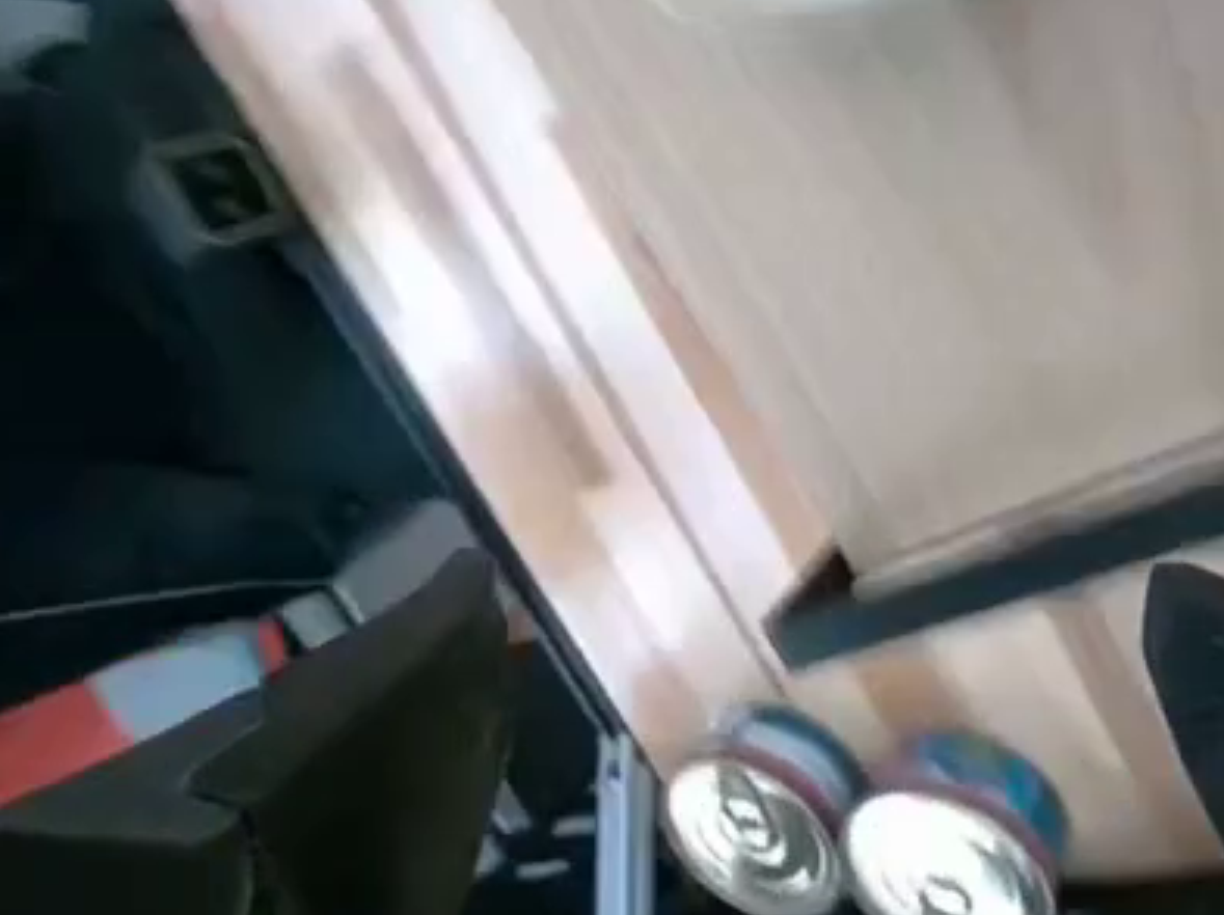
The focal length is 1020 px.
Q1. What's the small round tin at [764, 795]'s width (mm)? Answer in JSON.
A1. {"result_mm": 77}

